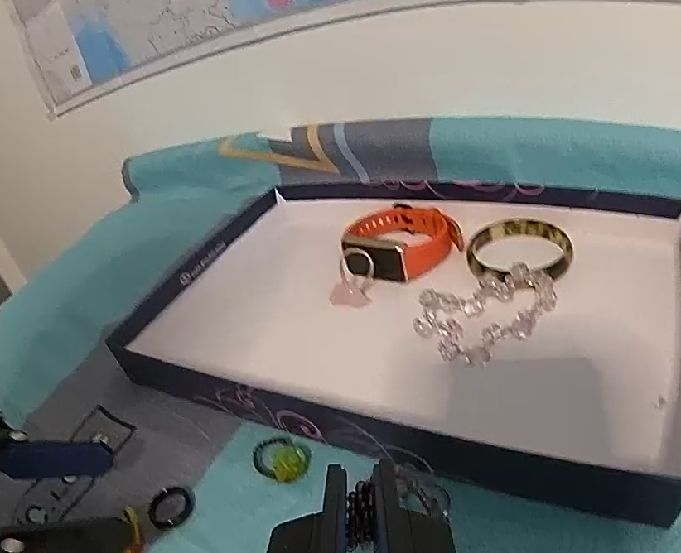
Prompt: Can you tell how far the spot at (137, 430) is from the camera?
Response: Roughly 0.254m.

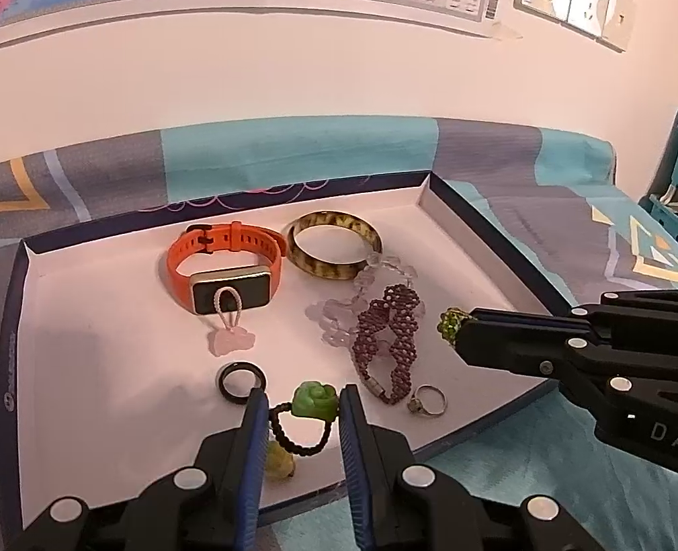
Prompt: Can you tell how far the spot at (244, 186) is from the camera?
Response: Roughly 0.327m.

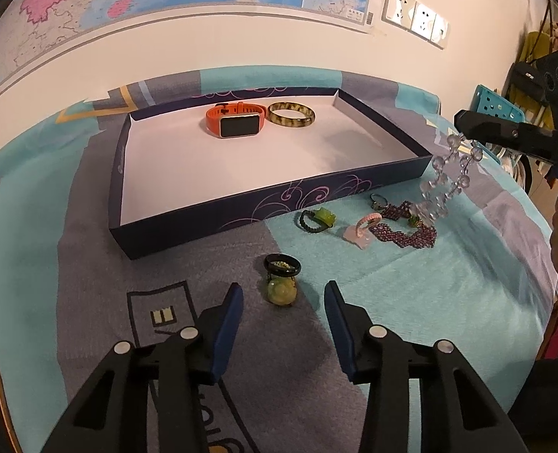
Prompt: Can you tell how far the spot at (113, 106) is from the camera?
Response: Roughly 0.243m.

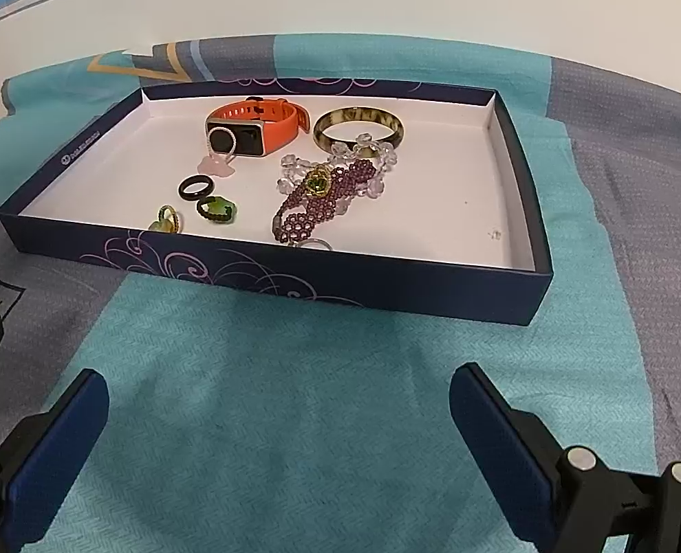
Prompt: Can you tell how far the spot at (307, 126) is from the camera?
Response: Roughly 0.279m.

